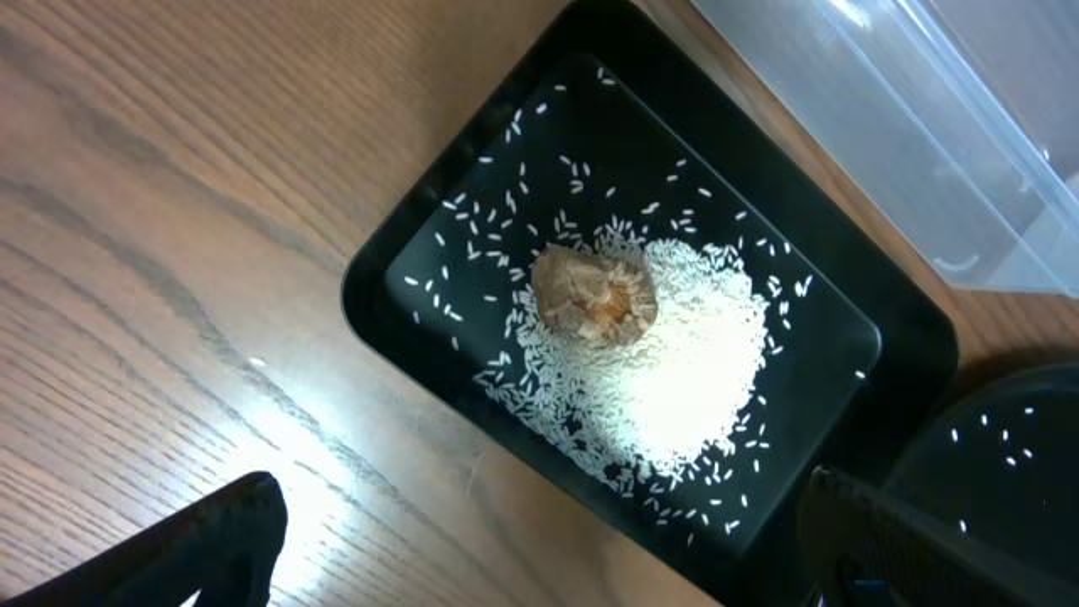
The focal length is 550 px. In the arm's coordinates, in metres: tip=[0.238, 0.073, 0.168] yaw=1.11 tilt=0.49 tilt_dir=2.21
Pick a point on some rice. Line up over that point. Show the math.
Rice: pixel (676, 371)
Where the gripper would land: (454, 365)
Gap right in the image ≈ 0.117 m
Gap up in the image ≈ -0.006 m
Image right, in the arm's axes = (cos(yaw), sin(yaw)) = (cos(1.11), sin(1.11)) = (0.445, 0.896)
Image up, in the arm's axes = (-sin(yaw), cos(yaw)) = (-0.896, 0.445)
Move = gap right × image right + gap up × image up = 0.117 × (0.445, 0.896) + (-0.006) × (-0.896, 0.445) = (0.057, 0.102) m
Target = tip + move = (0.238, 0.073) + (0.057, 0.102) = (0.295, 0.175) m
Length of the move = √(0.057² + 0.102²) = 0.117 m
Lined up already (within 0.02 m)? 0.117 ≥ 0.02, so no
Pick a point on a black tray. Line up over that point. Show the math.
Black tray: pixel (375, 302)
Where the gripper would land: (454, 365)
Gap right in the image ≈ -0.037 m
Gap up in the image ≈ 0.031 m
Image right, in the arm's axes = (cos(yaw), sin(yaw)) = (cos(1.11), sin(1.11)) = (0.445, 0.896)
Image up, in the arm's axes = (-sin(yaw), cos(yaw)) = (-0.896, 0.445)
Move = gap right × image right + gap up × image up = -0.037 × (0.445, 0.896) + 0.031 × (-0.896, 0.445) = (-0.044, -0.019) m
Target = tip + move = (0.238, 0.073) + (-0.044, -0.019) = (0.194, 0.054) m
Length of the move = √((-0.044)² + (-0.019)²) = 0.048 m
Lined up already (within 0.02 m)? 0.048 ≥ 0.02, so no
